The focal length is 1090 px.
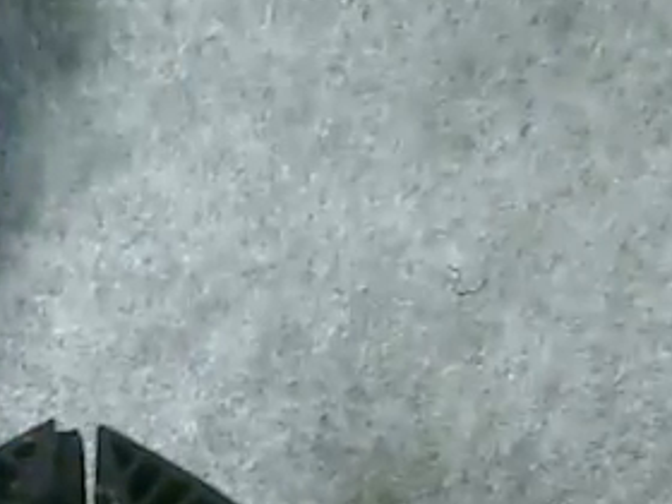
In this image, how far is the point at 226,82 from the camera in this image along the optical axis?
0.563 feet

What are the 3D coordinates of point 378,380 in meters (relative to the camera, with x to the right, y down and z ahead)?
(0.007, 0.022, 0.192)

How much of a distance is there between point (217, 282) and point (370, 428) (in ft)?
0.13

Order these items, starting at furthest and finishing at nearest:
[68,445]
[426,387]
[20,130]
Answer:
[426,387] → [20,130] → [68,445]

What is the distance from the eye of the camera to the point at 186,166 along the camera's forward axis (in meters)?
0.17

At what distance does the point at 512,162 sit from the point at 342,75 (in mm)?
31

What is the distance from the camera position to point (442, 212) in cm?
18.5

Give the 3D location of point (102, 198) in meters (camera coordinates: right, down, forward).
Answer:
(-0.037, -0.009, 0.173)

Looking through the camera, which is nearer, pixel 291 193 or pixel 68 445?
pixel 68 445

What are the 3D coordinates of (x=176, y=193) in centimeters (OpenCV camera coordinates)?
(-2.6, -1.0, 17.5)

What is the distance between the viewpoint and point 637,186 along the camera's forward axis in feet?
0.62

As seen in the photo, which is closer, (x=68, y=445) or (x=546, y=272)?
(x=68, y=445)

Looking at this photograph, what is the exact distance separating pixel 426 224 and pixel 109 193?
52mm

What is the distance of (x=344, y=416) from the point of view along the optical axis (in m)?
0.19

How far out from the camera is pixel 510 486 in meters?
0.20

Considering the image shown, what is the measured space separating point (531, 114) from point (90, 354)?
0.268ft

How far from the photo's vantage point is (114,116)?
17.0 cm

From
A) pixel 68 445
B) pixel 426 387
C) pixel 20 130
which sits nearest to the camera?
pixel 68 445

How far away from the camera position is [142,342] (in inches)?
7.18

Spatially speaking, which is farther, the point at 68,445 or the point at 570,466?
the point at 570,466

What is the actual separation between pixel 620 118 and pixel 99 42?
8.3cm

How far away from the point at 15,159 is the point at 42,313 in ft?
0.09

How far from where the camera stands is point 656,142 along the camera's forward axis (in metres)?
0.19
